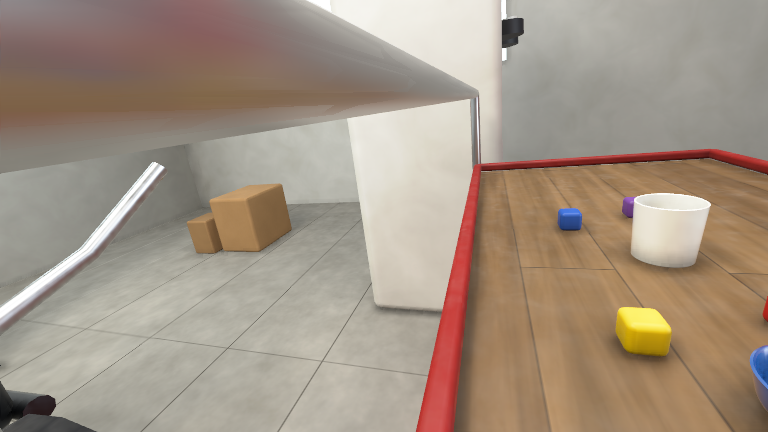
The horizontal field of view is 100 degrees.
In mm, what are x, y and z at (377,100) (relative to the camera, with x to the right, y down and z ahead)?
(-3, -46, 130)

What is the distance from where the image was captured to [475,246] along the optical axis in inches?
25.91

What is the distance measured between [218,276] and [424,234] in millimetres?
1945

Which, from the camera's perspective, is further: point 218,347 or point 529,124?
point 529,124

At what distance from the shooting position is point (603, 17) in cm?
307.9

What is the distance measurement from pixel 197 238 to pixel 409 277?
7.999 feet

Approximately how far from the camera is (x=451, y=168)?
1582 mm

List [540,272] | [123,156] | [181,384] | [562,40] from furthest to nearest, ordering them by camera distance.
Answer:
[123,156] > [562,40] > [181,384] > [540,272]

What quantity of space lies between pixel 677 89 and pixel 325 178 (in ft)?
12.925

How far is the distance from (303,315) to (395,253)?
0.739 meters

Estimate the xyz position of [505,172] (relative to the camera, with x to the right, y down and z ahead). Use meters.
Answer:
(0.465, -0.167, 1.245)

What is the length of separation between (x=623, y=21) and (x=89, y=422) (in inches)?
187.91

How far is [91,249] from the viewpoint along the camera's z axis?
649mm

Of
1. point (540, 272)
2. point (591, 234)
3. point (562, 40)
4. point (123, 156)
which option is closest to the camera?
point (540, 272)

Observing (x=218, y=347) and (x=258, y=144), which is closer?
(x=218, y=347)

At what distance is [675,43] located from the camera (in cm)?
299.2

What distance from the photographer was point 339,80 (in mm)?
90

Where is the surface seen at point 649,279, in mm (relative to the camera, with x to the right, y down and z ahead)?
(392, 94, 480)

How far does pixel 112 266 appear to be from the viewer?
3.269 m

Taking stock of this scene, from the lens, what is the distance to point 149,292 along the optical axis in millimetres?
2615

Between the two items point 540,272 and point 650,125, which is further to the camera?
point 650,125

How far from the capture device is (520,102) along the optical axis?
11.535 feet

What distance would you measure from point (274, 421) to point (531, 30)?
385.8 cm
